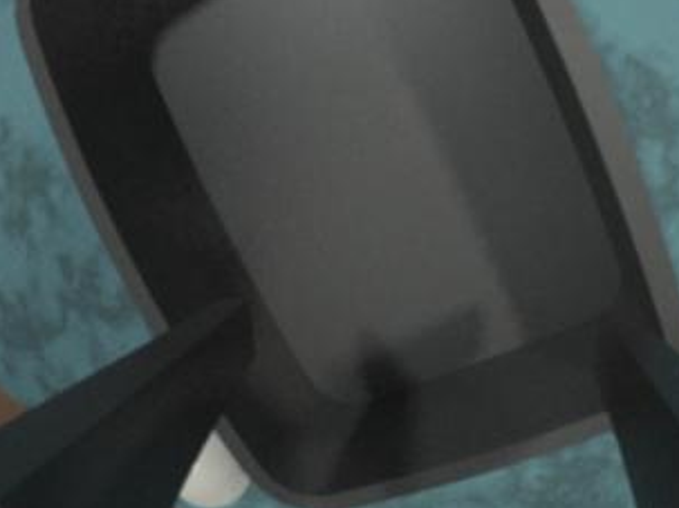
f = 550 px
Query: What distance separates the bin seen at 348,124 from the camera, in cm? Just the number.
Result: 17.5
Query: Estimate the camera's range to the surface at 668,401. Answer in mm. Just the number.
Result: 73
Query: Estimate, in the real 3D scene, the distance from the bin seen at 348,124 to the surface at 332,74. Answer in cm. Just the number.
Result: 1.7
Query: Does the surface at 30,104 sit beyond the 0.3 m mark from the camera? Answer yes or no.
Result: No.
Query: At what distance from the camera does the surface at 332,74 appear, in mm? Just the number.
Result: 172
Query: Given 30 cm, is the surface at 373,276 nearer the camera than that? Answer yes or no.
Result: Yes.
